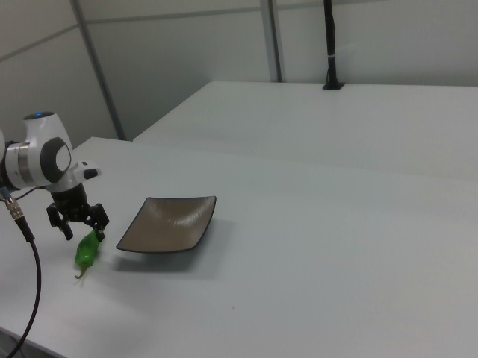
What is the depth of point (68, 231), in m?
1.177
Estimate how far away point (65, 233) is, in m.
1.169
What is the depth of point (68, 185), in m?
1.055
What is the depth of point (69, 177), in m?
1.051
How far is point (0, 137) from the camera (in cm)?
73.9
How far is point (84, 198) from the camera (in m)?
1.107
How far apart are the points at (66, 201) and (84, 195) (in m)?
0.050
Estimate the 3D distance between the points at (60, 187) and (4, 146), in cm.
30.9
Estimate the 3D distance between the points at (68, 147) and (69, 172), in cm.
5.9
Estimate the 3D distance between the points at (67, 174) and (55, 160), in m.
0.107
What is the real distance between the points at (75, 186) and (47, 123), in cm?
18.0
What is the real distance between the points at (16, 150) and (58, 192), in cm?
17.6
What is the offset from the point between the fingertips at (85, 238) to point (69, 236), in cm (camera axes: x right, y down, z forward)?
-4.3, -0.3, 0.6
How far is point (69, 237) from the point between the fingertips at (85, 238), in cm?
4.4
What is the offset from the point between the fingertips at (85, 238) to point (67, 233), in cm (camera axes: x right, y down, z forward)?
-4.6, -1.4, -0.3
